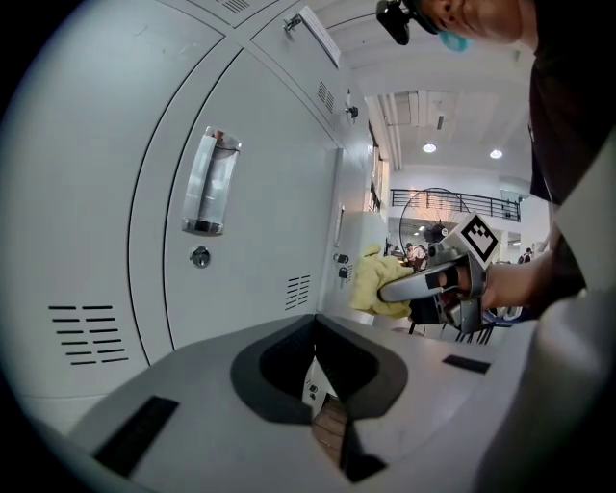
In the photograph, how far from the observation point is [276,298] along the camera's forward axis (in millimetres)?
225

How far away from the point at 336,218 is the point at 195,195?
0.293 m

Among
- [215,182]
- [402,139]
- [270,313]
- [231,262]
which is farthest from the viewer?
[402,139]

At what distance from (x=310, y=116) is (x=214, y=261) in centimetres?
30.3

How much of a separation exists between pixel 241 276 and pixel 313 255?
161 millimetres

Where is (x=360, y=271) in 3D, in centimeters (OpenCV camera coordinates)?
(6.5, 3.2, 18.5)

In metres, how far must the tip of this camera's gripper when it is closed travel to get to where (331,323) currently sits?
0.019

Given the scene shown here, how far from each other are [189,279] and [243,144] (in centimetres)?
16.1

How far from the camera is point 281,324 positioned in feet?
0.295

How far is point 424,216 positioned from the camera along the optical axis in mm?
4157

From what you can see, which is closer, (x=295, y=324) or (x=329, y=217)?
(x=295, y=324)

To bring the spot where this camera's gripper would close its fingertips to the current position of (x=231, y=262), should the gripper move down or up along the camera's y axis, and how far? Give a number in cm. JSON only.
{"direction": "up", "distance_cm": 3.5}

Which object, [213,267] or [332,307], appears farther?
[332,307]

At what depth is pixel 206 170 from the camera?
11.7 centimetres

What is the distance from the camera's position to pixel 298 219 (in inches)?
9.71

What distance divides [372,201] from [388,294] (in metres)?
4.563

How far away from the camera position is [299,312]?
0.931 feet

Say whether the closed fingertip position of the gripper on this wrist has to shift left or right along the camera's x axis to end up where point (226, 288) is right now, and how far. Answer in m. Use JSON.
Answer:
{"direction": "left", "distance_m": 0.107}

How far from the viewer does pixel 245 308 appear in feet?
0.584

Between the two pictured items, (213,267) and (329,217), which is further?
(329,217)

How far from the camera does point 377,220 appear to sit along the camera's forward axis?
603mm

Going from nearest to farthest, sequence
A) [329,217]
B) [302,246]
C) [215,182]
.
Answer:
1. [215,182]
2. [302,246]
3. [329,217]

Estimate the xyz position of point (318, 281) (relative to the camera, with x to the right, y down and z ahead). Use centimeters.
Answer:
(1.6, 8.1, 33.0)

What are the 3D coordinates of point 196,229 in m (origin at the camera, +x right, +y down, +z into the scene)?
(-0.111, -0.017, 0.120)

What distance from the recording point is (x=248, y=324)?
0.599 feet

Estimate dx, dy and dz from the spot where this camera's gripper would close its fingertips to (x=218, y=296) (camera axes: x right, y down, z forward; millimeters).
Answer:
(-114, 3, 35)

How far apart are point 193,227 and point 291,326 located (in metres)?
0.125
